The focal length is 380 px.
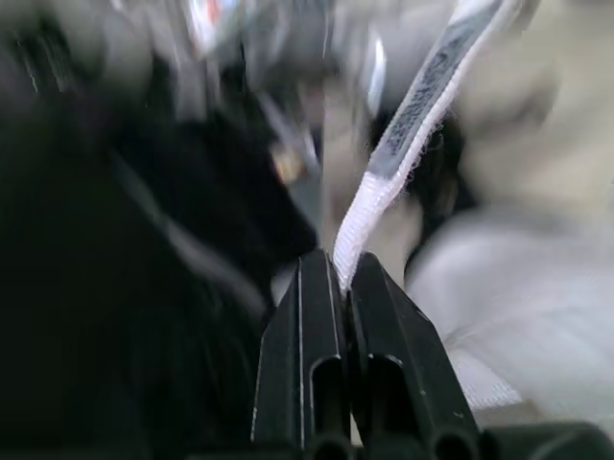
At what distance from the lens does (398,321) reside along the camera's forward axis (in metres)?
0.068

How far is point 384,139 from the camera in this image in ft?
0.292

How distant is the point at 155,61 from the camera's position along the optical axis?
12.72 inches

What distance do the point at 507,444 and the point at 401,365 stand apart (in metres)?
0.017

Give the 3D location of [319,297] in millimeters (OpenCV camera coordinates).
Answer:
(2, 12, 71)

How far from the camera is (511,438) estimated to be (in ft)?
0.159

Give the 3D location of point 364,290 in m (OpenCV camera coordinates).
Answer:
(0.010, 0.011, 0.072)

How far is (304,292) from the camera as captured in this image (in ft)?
0.240

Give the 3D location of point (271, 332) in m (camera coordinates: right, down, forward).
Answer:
(-0.007, 0.018, 0.068)

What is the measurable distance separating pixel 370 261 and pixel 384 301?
0.47 inches

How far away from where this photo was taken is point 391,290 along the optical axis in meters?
0.074

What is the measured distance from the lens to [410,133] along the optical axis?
8.0 cm

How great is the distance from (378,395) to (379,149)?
0.054m

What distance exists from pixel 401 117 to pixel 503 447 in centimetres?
6.7

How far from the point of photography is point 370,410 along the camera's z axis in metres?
0.061

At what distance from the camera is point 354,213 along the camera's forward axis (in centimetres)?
8.2

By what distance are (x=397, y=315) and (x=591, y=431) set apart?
0.031 metres
